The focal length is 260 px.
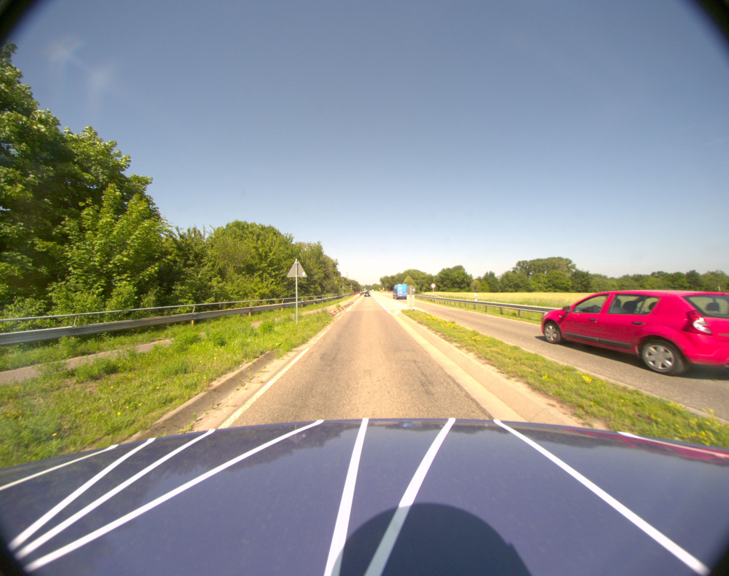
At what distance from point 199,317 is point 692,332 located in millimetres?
15204

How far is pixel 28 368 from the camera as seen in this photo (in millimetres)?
6414

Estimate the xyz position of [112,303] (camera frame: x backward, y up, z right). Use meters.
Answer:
(-8.91, -0.43, -8.83)

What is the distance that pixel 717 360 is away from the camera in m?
3.74

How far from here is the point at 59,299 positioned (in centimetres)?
877

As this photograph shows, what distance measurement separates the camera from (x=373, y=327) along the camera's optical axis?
11499 mm

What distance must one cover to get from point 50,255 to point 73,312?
3.03m

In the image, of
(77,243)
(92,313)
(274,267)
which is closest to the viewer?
(92,313)

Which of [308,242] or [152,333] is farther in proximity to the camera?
[308,242]

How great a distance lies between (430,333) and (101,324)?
11.8 meters

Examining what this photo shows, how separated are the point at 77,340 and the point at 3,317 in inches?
89.2

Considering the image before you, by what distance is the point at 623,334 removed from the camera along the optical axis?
201 inches

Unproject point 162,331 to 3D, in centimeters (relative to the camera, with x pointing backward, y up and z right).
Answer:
(-1095, -175, -868)

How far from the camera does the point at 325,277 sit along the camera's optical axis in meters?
44.2

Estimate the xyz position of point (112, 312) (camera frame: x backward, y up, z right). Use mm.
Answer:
(-8837, -736, -8756)

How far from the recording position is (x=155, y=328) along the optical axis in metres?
10.0

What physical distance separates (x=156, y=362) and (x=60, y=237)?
789 cm

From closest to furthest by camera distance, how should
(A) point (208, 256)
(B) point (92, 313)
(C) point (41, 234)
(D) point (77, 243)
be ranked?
(B) point (92, 313), (C) point (41, 234), (D) point (77, 243), (A) point (208, 256)

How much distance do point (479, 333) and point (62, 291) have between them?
15.3 meters

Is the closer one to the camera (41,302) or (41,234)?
(41,302)

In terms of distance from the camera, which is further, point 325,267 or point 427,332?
point 325,267

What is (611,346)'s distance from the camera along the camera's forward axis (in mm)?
5329

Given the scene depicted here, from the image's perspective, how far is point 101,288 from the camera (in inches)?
377
